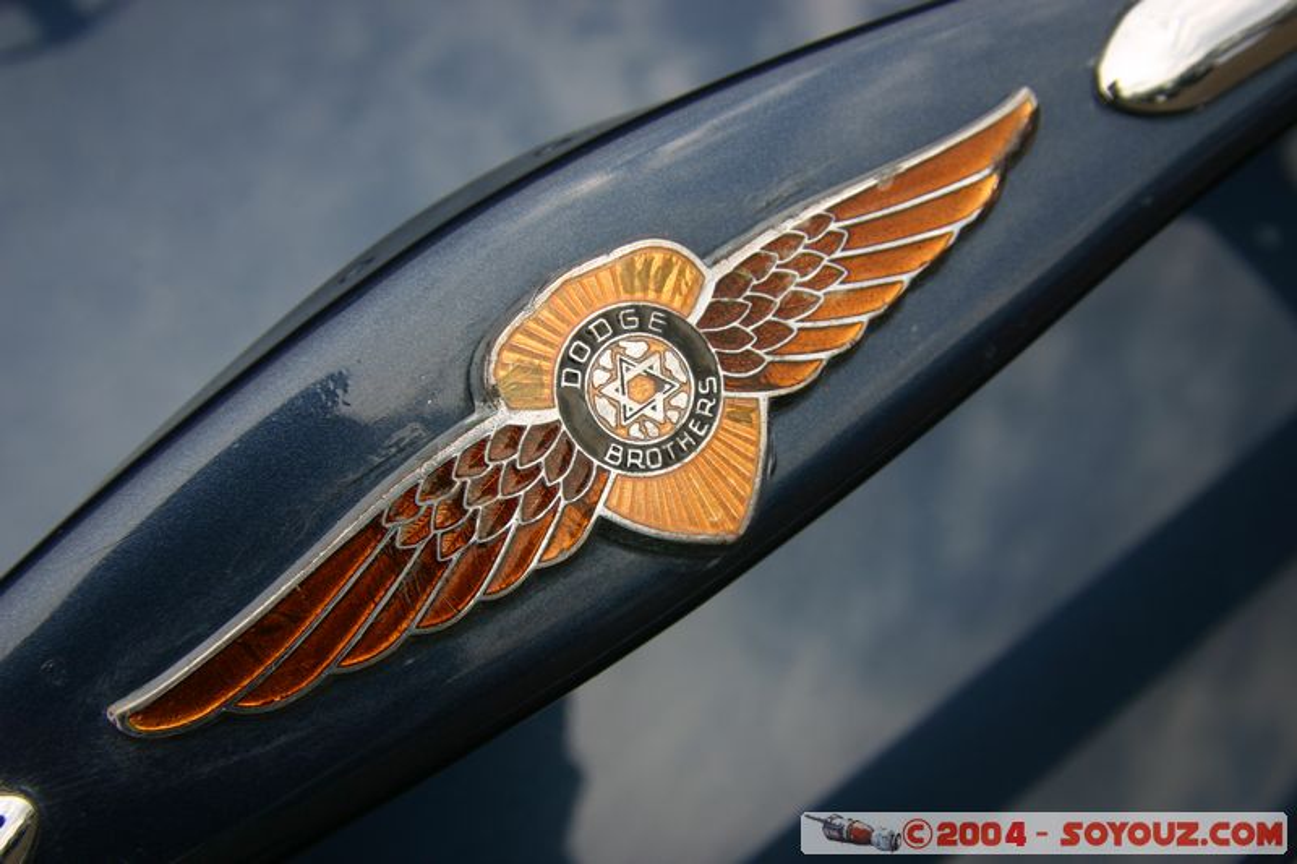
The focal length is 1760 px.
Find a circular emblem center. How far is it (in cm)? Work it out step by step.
Pixel: (637, 388)
Opposite edges: (597, 313), (678, 464)
Span in the image = √((678 - 597)² + (464 - 313)²) = 171 px
Real span ≈ 2.1 cm
Distance = focal length × real span / span in the image = 1760 × 2.1 / 171 = 21.6 cm
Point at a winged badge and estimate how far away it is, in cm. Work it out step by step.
Pixel: (602, 427)
Opposite edges: (128, 731), (1030, 128)
Span in the image = √((1030 - 128)² + (731 - 128)²) = 1085 px
Real span ≈ 13.0 cm
Distance = focal length × real span / span in the image = 1760 × 13.0 / 1085 = 21.1 cm
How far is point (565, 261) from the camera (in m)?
0.216
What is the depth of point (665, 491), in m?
0.213
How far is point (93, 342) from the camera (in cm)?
23.4
